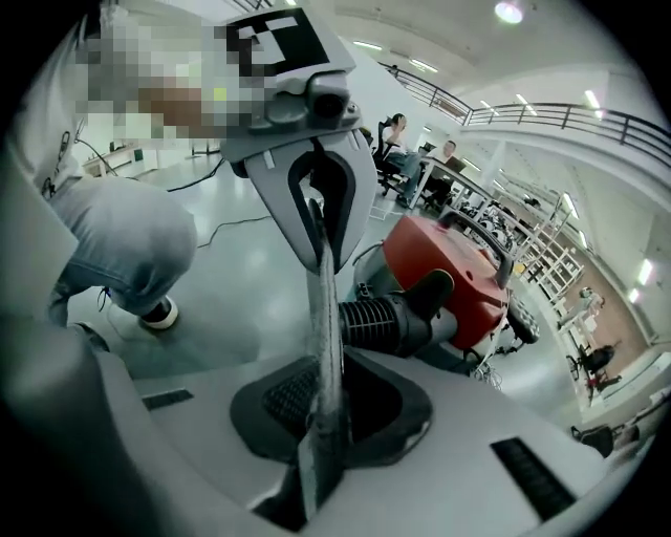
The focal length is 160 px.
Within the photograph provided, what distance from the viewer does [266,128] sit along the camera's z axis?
0.079m

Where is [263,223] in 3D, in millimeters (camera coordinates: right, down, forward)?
(-401, -239, 794)

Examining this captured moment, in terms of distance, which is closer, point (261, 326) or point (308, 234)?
point (308, 234)

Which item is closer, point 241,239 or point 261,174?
point 261,174

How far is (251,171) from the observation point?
0.295 feet

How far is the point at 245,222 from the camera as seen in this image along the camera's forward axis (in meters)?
0.761

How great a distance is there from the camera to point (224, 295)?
46.3cm

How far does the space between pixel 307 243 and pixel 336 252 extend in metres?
0.027

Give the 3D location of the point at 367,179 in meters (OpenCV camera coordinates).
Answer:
(0.025, -0.073, 0.120)

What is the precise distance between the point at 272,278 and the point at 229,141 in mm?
539

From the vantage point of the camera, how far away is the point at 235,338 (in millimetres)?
386

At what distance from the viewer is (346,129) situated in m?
0.097

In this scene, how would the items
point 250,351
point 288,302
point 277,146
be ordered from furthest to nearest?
point 288,302
point 250,351
point 277,146

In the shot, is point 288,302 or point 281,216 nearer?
point 281,216

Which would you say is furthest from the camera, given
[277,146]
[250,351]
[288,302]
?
[288,302]

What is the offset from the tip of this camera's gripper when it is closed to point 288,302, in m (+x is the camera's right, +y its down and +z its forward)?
(-0.161, 0.067, 0.418)

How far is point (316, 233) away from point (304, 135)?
72mm

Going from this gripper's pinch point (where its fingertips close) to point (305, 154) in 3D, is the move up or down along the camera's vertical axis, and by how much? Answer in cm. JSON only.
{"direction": "up", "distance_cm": 13.5}

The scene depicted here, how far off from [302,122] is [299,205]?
0.058 metres

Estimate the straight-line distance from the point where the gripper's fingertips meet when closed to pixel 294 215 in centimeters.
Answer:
9.4

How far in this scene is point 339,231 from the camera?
0.421 ft

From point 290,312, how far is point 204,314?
279 millimetres

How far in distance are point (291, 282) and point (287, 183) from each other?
0.519 metres

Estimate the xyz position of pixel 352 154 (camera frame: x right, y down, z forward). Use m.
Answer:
(0.012, -0.089, 0.109)

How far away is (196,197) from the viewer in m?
0.813

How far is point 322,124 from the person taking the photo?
0.086 meters
